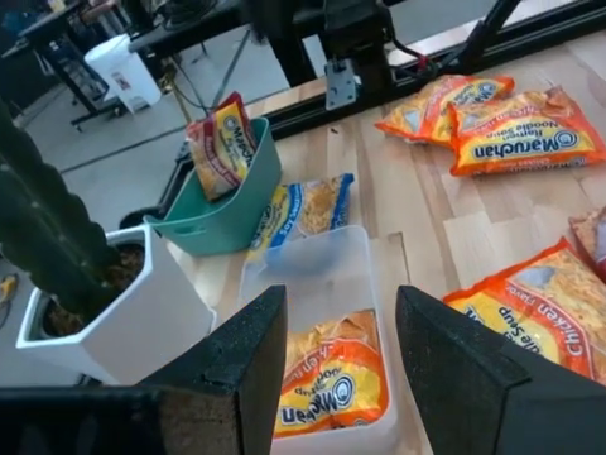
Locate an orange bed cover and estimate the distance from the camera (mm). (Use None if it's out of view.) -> None
Can you tell if point (x=520, y=119) is more than 200 mm away from the camera? -> Yes.
Check: the packet at (x=220, y=139) nearer than 300 mm to camera? (Use None if it's out of view.) -> No.
Farther one, point (x=516, y=115) or point (x=77, y=123)? -> Point (x=77, y=123).
